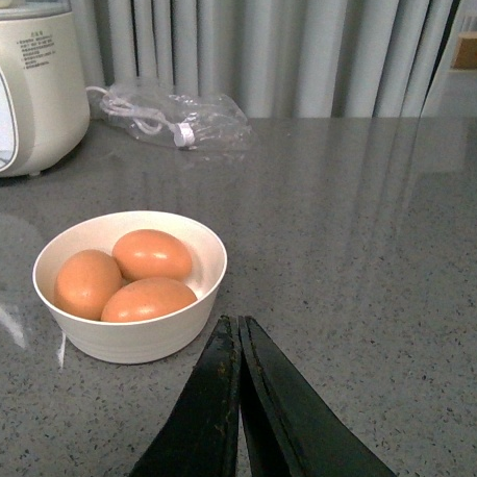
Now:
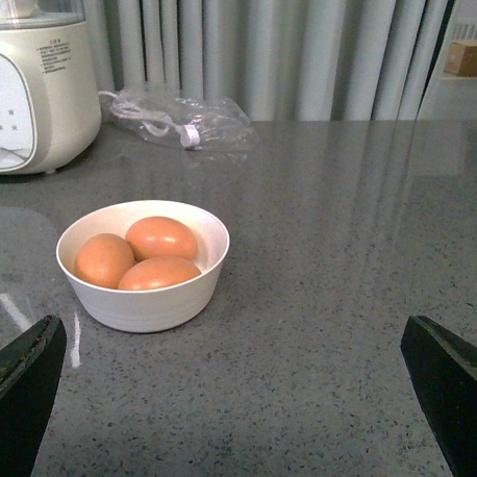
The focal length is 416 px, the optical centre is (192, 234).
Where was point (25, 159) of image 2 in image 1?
[6, 162]
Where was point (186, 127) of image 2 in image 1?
[180, 126]
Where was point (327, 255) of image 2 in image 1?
[332, 270]
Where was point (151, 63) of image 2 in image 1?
[143, 56]
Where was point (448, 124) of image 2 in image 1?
[453, 122]
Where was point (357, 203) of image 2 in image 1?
[363, 209]
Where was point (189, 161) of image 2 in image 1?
[183, 162]
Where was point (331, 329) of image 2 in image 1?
[340, 358]
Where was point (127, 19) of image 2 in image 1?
[117, 10]
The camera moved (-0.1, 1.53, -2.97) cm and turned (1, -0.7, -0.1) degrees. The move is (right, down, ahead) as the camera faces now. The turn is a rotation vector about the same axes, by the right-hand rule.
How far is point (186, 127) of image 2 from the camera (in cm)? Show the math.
Same point in image 1: (180, 126)
Lens distortion: small
Without the rotation = (180, 126) rotated by (-1, 0.7, 0.1) degrees = (185, 134)
Parallax in y = 134 - 127 = 7 px, too small to triangulate
Depth ≈ 58.0 cm
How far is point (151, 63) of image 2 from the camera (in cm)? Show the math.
Same point in image 1: (143, 56)
Lens distortion: small
Without the rotation = (143, 56) rotated by (-1, 0.7, 0.1) degrees = (149, 65)
Parallax in x = 149 - 151 = -2 px, too small to triangulate
Depth ≈ 67.3 cm
